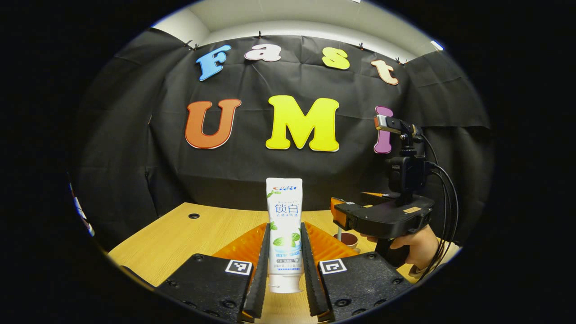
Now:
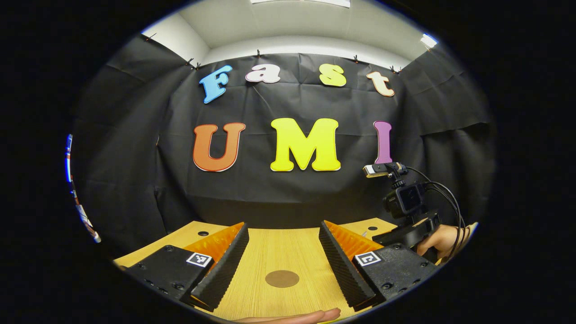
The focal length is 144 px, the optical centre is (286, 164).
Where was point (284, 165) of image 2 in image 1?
[280, 143]
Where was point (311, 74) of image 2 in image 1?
[313, 55]
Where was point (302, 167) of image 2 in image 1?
[299, 146]
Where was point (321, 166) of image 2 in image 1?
[319, 146]
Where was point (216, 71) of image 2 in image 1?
[214, 50]
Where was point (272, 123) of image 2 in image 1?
[270, 100]
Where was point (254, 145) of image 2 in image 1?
[249, 121]
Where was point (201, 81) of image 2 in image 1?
[198, 60]
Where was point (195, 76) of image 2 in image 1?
[192, 56]
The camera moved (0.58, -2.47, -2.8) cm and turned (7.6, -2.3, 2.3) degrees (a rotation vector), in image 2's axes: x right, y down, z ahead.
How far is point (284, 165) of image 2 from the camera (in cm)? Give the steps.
Match in image 1: (280, 143)
Lens distortion: small
Corrected for the turn = (280, 143) rotated by (-7.6, 2.3, -2.3) degrees = (285, 162)
Shift in y = 162 - 165 = -3 px, too small to triangulate
Estimated depth ~ 66.4 cm
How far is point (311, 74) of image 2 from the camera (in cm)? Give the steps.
Match in image 1: (313, 55)
Lens distortion: too large to triangulate
Estimated depth ~ 71.8 cm
